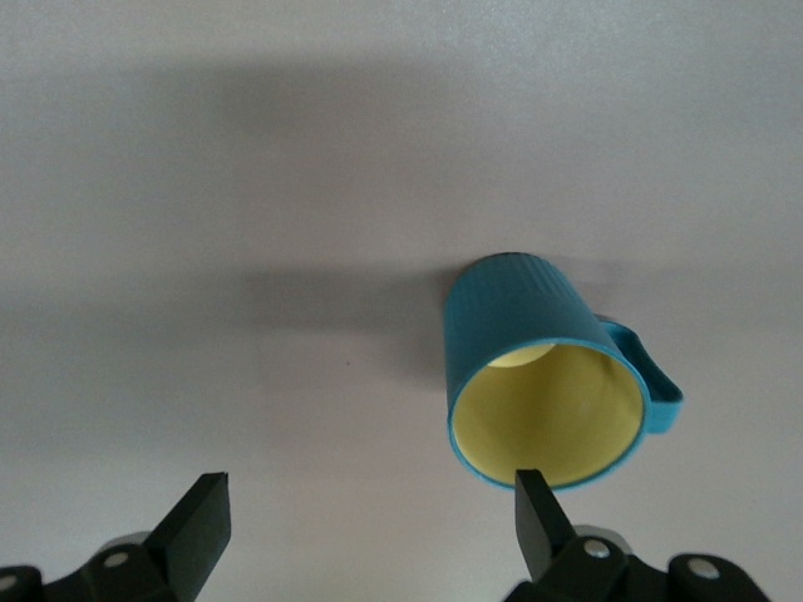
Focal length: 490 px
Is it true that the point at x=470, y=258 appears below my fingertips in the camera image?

No.

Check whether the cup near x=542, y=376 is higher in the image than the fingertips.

Yes.

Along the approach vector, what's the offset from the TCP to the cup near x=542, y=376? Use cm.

About 11.2 centimeters.

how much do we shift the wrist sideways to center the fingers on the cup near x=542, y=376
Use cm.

Right: 9.0 centimeters.

